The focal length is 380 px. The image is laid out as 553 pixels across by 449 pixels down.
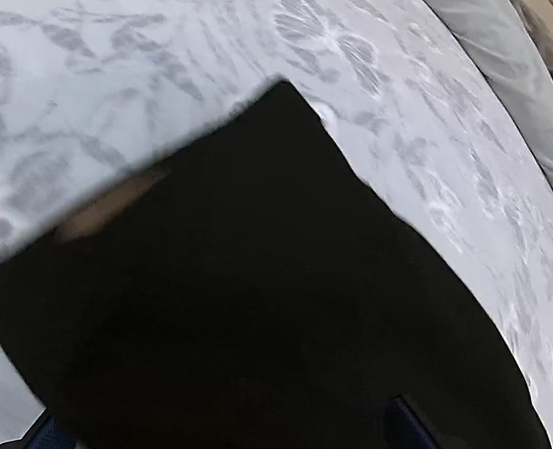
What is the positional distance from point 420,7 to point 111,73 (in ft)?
2.541

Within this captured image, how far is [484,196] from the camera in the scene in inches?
14.64

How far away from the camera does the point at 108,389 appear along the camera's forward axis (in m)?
0.105

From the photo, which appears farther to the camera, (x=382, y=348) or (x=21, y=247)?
(x=382, y=348)

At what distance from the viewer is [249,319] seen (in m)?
0.143

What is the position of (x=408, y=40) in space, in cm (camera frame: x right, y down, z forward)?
(19.1, -26.6, 46.9)

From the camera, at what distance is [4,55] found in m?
0.136

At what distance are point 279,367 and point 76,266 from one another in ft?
0.284

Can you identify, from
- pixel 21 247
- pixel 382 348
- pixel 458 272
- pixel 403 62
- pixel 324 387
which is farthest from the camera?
pixel 403 62

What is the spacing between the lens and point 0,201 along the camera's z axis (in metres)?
0.113

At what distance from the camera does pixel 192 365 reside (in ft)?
0.411

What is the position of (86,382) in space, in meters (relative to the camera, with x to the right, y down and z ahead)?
(-0.061, 0.050, 0.103)

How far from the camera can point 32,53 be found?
0.145m

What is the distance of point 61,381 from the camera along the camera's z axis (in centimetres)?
9.8

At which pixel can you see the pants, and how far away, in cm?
(262, 290), 14.9 cm

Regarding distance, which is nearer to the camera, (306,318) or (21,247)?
(21,247)

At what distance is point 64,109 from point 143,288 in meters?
0.090

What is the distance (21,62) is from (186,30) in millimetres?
103
